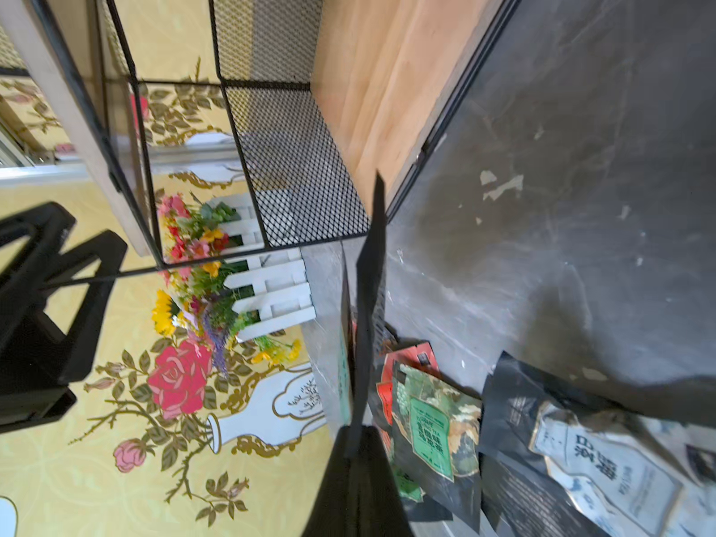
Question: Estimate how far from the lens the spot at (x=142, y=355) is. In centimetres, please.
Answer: Approx. 53.6 centimetres

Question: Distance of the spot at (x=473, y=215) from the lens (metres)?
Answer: Approx. 0.169 metres

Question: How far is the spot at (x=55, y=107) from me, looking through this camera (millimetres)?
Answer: Approx. 100 millimetres

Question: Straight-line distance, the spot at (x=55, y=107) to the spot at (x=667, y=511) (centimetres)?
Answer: Approx. 25.8 centimetres

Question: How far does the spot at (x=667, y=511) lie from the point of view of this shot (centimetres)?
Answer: Approx. 11.5 centimetres

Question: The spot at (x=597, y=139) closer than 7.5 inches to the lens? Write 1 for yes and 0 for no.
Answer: 1

